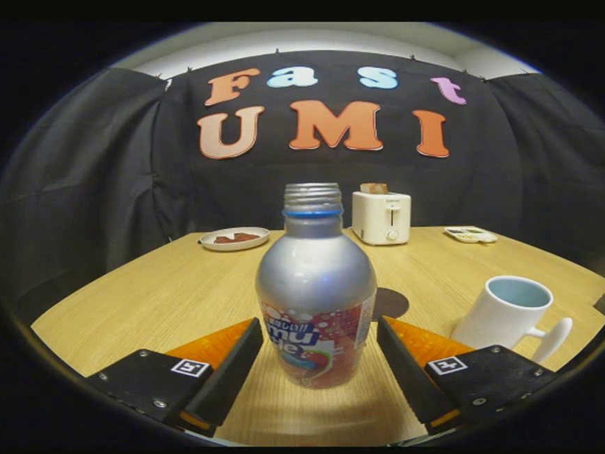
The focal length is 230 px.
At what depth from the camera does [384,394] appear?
115mm

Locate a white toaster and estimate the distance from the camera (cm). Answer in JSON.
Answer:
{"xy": [381, 217], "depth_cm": 50.9}

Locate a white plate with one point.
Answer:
[234, 239]

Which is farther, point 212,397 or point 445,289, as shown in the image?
point 445,289

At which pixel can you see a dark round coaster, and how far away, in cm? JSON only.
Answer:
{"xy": [393, 303], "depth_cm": 25.5}

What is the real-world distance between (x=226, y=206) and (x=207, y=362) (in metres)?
0.77

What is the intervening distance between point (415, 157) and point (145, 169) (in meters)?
1.00

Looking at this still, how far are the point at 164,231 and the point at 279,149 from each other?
56.0 cm

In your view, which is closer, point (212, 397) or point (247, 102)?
point (212, 397)

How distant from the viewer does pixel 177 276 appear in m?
0.37

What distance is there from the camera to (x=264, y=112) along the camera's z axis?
2.330ft

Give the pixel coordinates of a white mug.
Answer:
(509, 313)

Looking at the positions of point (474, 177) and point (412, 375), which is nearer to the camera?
point (412, 375)

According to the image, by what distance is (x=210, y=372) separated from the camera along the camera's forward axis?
7.1cm

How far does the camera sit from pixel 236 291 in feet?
1.03

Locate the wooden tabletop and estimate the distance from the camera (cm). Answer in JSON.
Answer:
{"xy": [168, 297], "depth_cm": 29.0}

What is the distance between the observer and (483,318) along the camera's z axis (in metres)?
0.12

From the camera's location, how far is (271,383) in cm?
13.5

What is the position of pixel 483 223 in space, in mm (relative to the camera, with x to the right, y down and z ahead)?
(725, -32, 702)

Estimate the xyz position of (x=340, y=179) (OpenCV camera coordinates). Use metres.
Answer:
(0.126, -0.186, 0.750)

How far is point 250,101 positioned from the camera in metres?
0.70

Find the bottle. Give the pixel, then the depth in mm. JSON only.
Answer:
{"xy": [316, 290], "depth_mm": 102}

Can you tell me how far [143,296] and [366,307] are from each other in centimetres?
34.7
